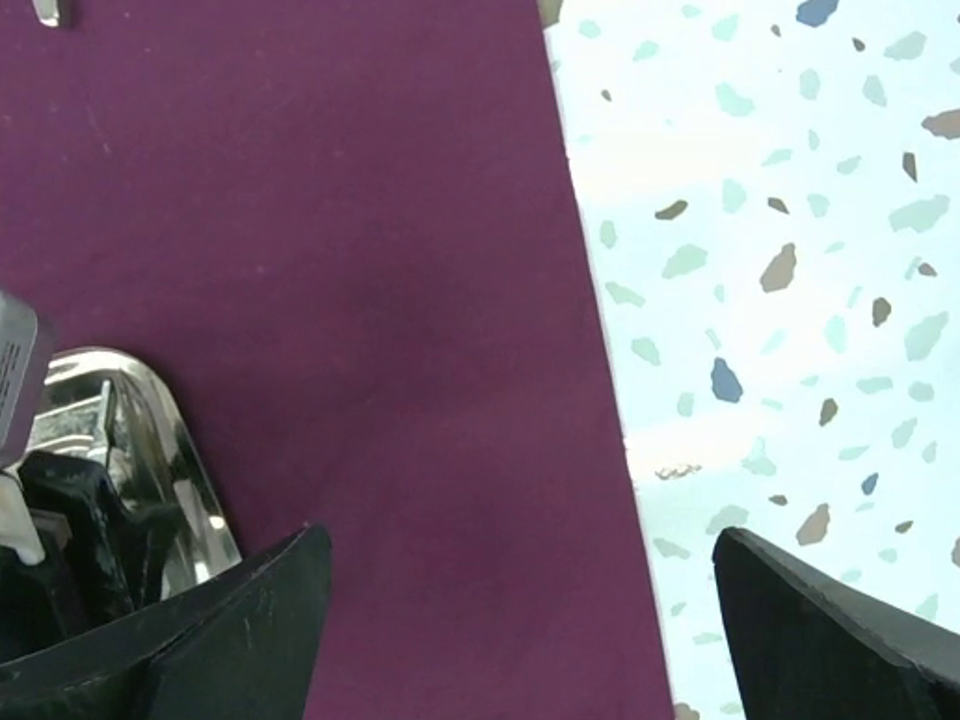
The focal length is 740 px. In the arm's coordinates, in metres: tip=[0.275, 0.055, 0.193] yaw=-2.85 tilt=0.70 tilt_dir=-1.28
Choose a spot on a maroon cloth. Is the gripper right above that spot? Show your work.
Maroon cloth: pixel (300, 203)
Spot straight below the gripper: (528, 427)
Offset right in the image ≈ -0.095 m
Offset up in the image ≈ 0.095 m
Image right, in the arm's axes = (cos(yaw), sin(yaw)) = (cos(-2.85), sin(-2.85)) = (-0.958, -0.287)
Image up, in the arm's axes = (-sin(yaw), cos(yaw)) = (0.287, -0.958)
Move = offset right × image right + offset up × image up = -0.095 × (-0.958, -0.287) + 0.095 × (0.287, -0.958) = (0.118, -0.064) m
Target = tip + move = (0.275, 0.055) + (0.118, -0.064) = (0.393, -0.009) m
Length of the move = √(0.118² + (-0.064)²) = 0.134 m
Lined up (within 0.02 m)? 0.134 ≥ 0.02, so no
